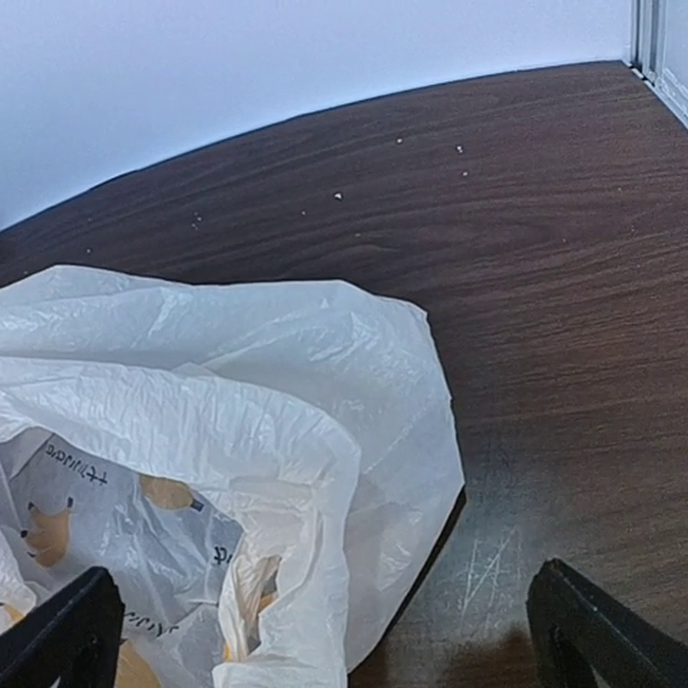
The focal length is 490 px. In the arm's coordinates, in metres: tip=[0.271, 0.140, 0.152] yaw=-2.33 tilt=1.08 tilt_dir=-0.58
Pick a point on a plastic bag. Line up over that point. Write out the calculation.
Plastic bag: at (264, 426)
Spot straight below the gripper: (423, 624)
Offset right in the image: about -0.036 m
Offset up in the image: about 0.067 m
Image right, in the arm's axes = (cos(yaw), sin(yaw)) = (cos(-2.33), sin(-2.33)) = (-0.688, -0.725)
Image up, in the arm's axes = (-sin(yaw), cos(yaw)) = (0.725, -0.688)
Move = offset right * image right + offset up * image up = -0.036 * (-0.688, -0.725) + 0.067 * (0.725, -0.688) = (0.073, -0.020) m
New position = tip + move = (0.271, 0.140) + (0.073, -0.020) = (0.344, 0.120) m
Length of the move = sqrt(0.073^2 + (-0.020)^2) = 0.076 m
Lined up before the move (within 0.02 m)? 0.076 >= 0.02, so no
